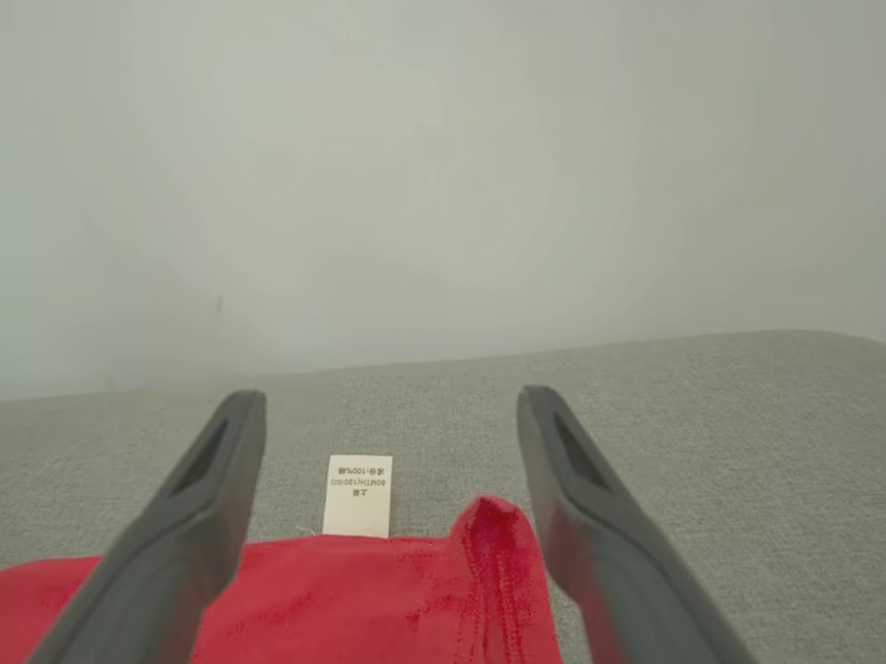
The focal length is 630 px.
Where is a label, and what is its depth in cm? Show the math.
Pixel: (357, 472)
Endpoints: (355, 534), (359, 455)
Apparent size = sqrt((359 - 355)^2 + (534 - 455)^2) = 79 px
Real size ≈ 3.1 cm
Distance = focal length * real size / apparent size = 630 * 3.1 / 79 = 24.7 cm
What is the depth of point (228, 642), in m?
0.208
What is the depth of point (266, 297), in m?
0.529
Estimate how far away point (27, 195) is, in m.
0.486
